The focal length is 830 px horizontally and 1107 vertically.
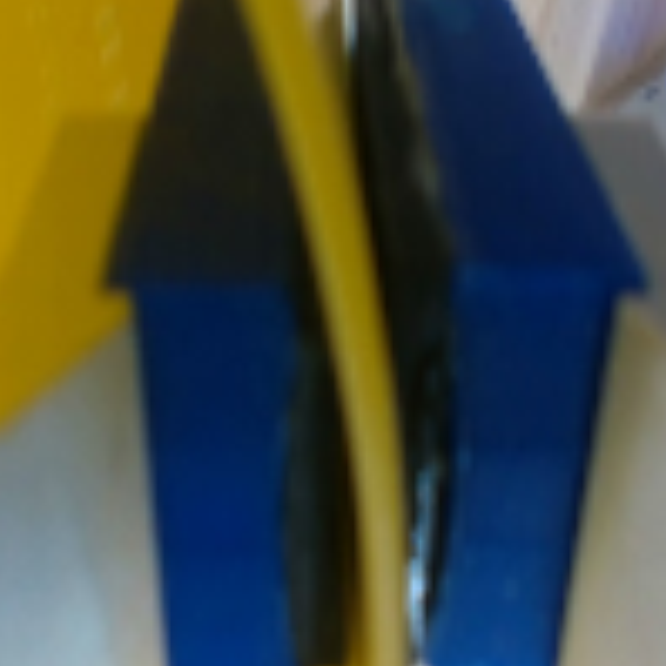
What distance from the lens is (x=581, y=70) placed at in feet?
2.085

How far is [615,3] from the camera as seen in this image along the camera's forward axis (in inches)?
24.47

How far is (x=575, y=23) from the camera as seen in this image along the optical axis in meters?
0.620

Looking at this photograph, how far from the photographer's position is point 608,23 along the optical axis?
2.055ft

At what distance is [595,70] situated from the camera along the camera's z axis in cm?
63.8
